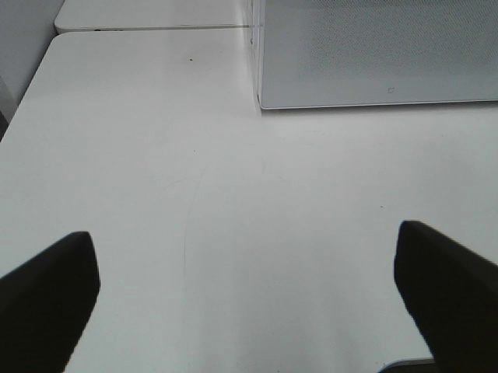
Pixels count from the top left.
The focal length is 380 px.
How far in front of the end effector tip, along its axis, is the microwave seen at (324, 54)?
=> 37 centimetres
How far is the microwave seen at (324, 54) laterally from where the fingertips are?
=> Right: 10 centimetres
